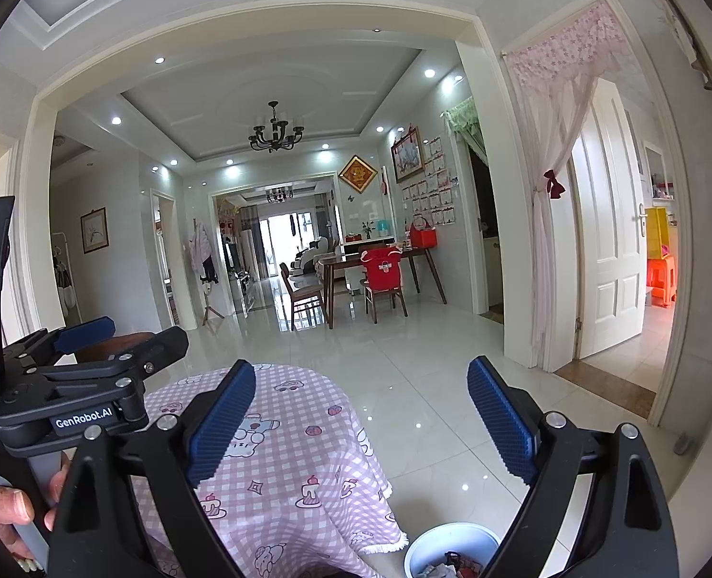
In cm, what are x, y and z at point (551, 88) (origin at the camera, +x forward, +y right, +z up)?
(100.7, 101.8, 103.9)

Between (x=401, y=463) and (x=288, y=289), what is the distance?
260.9 centimetres

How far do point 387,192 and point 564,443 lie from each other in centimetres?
482.8

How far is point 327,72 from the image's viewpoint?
2311 mm

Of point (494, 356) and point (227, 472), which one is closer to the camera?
point (227, 472)

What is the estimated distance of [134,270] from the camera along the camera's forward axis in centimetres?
267.9

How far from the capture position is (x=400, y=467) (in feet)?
3.647

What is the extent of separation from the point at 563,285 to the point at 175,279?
4591mm

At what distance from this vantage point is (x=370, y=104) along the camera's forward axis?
321.9cm

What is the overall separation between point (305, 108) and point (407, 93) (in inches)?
48.79

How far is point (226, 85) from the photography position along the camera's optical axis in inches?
83.37

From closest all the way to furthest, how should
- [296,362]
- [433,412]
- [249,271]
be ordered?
1. [433,412]
2. [296,362]
3. [249,271]

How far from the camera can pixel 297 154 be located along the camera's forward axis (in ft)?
14.476

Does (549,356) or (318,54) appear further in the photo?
(318,54)

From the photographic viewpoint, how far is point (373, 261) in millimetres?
3049

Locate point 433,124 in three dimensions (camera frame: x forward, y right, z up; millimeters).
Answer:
(2802, 850, 1808)

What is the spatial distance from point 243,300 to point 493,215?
414.3 cm

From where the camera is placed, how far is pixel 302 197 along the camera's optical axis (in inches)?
201.38

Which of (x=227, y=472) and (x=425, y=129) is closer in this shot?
(x=227, y=472)

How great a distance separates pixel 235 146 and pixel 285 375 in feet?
13.785

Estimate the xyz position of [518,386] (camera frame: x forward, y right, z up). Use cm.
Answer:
(148.6, 95.3, -58.4)

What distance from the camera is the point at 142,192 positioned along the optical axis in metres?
2.666

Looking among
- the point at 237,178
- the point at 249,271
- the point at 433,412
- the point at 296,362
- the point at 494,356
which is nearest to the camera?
the point at 433,412
